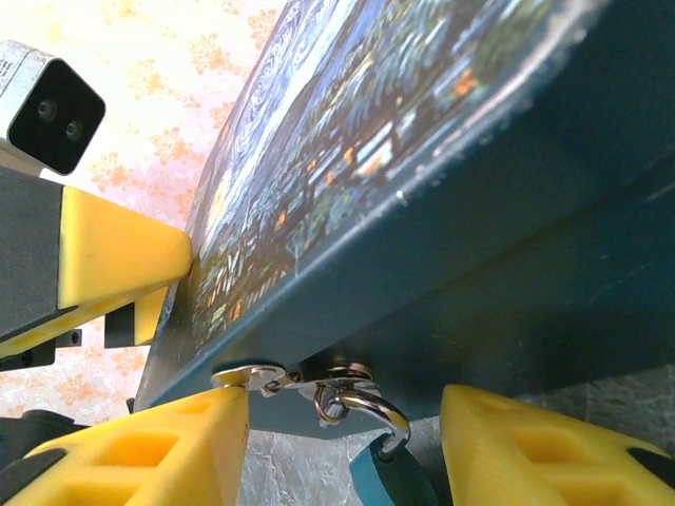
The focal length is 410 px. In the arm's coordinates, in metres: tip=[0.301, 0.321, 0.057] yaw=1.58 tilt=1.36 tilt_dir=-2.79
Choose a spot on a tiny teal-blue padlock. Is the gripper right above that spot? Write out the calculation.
Tiny teal-blue padlock: pixel (379, 478)
Spot straight below the gripper: (343, 404)
Error right in the picture ≈ -0.013 m (measured in the arm's xy plane; from this camera angle, the point appears right of the landing spot)
Error up in the picture ≈ -0.010 m
Picture right, in the arm's axes = (cos(yaw), sin(yaw)) = (cos(1.58), sin(1.58)) = (-0.009, 1.000)
Picture up, in the arm's axes = (-sin(yaw), cos(yaw)) = (-1.000, -0.009)
Move = error right × picture right + error up × picture up = -0.013 × (-0.009, 1.000) + (-0.010) × (-1.000, -0.009) = (0.010, -0.013) m
Goal = tip + move = (0.301, 0.321) + (0.010, -0.013) = (0.311, 0.308) m
Length of the move = √(0.010² + (-0.013)²) = 0.016 m
Lined up (within 0.02 m)? 0.016 < 0.02, so yes
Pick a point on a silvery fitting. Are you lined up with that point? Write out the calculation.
Silvery fitting: pixel (343, 373)
Spot straight below the gripper: (343, 404)
Error right in the picture ≈ 0.009 m
Error up in the picture ≈ 0.003 m
Picture right, in the arm's axes = (cos(yaw), sin(yaw)) = (cos(1.58), sin(1.58)) = (-0.009, 1.000)
Picture up, in the arm's axes = (-sin(yaw), cos(yaw)) = (-1.000, -0.009)
Move = error right × picture right + error up × picture up = 0.009 × (-0.009, 1.000) + 0.003 × (-1.000, -0.009) = (-0.003, 0.009) m
Goal = tip + move = (0.301, 0.321) + (-0.003, 0.009) = (0.298, 0.330) m
Length of the move = √((-0.003)² + 0.009²) = 0.009 m
Lined up (within 0.02 m)? 0.009 < 0.02, so yes
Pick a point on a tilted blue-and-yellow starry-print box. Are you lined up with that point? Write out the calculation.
Tilted blue-and-yellow starry-print box: pixel (422, 211)
Spot straight below the gripper: (343, 404)
Error right in the picture ≈ 0.059 m
Error up in the picture ≈ -0.004 m
Picture right, in the arm's axes = (cos(yaw), sin(yaw)) = (cos(1.58), sin(1.58)) = (-0.009, 1.000)
Picture up, in the arm's axes = (-sin(yaw), cos(yaw)) = (-1.000, -0.009)
Move = error right × picture right + error up × picture up = 0.059 × (-0.009, 1.000) + (-0.004) × (-1.000, -0.009) = (0.003, 0.059) m
Goal = tip + move = (0.301, 0.321) + (0.003, 0.059) = (0.304, 0.380) m
Length of the move = √(0.003² + 0.059²) = 0.059 m
Lined up (within 0.02 m)? 0.059 ≥ 0.02, so no
